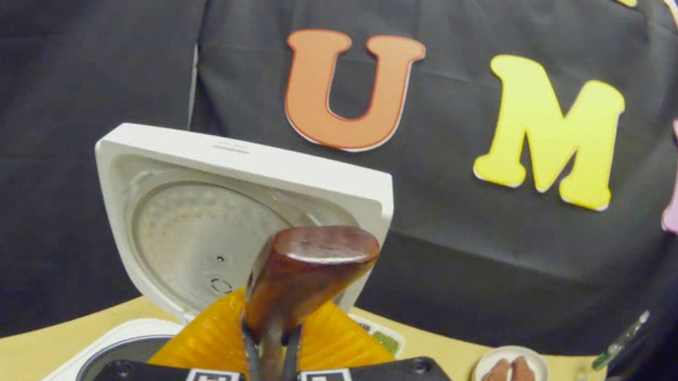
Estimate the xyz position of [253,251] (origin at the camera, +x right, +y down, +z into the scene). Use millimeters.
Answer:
(-59, 51, 209)

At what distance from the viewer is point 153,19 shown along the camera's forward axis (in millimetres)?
562

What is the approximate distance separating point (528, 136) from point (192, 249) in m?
0.650

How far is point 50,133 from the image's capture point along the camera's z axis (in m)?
0.576

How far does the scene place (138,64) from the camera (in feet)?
1.938

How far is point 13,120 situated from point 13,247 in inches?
18.28

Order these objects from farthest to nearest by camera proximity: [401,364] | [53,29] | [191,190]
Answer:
[53,29]
[191,190]
[401,364]

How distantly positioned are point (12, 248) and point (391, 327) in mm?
1111

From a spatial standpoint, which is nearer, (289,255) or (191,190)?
(289,255)

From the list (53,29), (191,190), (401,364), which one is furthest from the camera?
(53,29)

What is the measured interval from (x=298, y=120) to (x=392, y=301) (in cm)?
52.1

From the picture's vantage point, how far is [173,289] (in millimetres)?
255

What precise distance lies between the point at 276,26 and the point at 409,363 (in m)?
0.775

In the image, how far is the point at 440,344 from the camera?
0.538 metres

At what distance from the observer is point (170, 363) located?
7.3 cm

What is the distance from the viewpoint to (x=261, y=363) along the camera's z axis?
8.5 cm

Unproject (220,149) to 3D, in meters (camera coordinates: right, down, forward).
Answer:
(-0.074, -0.029, 0.180)

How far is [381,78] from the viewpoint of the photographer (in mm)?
616

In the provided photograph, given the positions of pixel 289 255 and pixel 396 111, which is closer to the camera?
pixel 289 255

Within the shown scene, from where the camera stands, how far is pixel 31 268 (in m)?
0.588

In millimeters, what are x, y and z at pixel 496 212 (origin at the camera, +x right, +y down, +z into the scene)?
(339, 58, 588)

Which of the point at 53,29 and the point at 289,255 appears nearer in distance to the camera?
the point at 289,255

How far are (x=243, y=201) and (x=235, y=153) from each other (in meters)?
0.035
